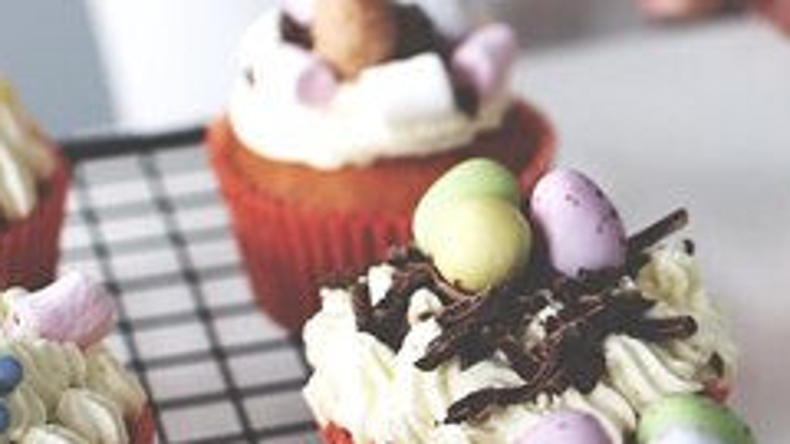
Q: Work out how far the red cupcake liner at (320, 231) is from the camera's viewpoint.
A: 76.9cm
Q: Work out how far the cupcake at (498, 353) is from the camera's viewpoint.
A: 68.7cm
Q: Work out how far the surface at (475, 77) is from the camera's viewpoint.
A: 78.1cm
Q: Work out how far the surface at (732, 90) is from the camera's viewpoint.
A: 92.2cm
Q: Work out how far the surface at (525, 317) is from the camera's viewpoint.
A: 69.0cm
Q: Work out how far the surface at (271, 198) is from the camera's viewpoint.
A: 77.5cm
